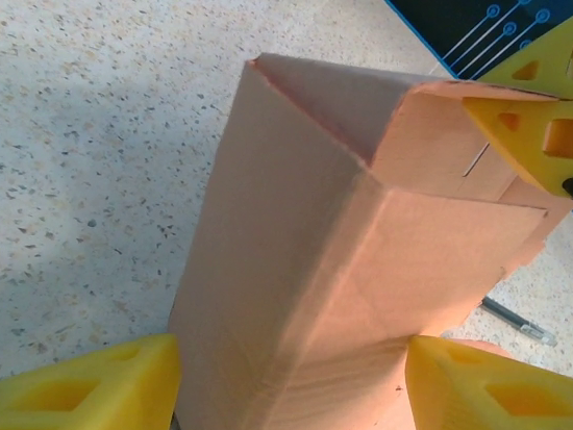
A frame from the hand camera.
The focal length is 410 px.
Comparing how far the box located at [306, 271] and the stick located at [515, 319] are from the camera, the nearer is the box.
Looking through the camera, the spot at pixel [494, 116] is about 112mm away.
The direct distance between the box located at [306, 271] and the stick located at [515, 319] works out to 290mm.
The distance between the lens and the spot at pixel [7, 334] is 121mm.
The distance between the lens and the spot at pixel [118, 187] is 170mm.
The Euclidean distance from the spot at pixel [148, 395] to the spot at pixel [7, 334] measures 72mm.
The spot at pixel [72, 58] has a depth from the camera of 193mm.
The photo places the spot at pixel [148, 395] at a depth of 77mm.
